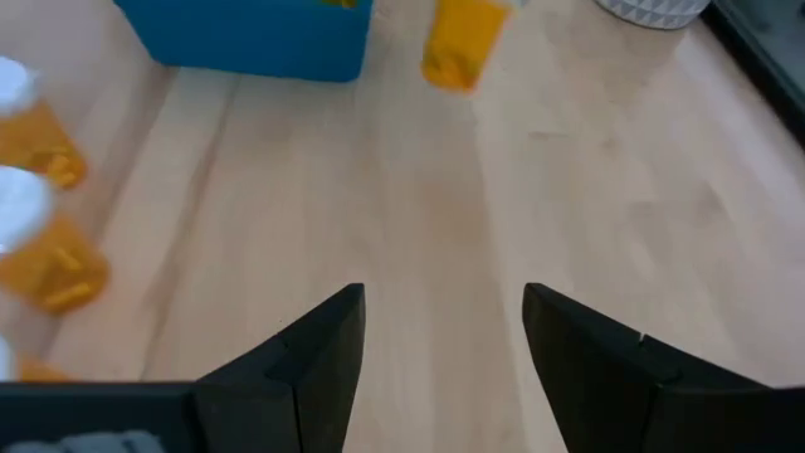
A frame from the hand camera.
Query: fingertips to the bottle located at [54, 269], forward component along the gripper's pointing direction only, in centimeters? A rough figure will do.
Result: Around 7 centimeters to go.
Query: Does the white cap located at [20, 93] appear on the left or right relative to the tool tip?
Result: left
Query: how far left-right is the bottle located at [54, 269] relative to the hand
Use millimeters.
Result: I'd say 175 millimeters to the left.
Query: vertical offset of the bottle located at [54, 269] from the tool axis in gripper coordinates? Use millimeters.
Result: The up/down offset of the bottle located at [54, 269] from the tool axis, in the gripper's frame, is 29 millimeters down.
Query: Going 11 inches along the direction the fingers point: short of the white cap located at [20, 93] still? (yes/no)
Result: no
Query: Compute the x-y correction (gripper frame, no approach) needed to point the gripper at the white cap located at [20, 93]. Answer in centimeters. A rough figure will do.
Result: Move 20 centimeters to the left and 5 centimeters up.
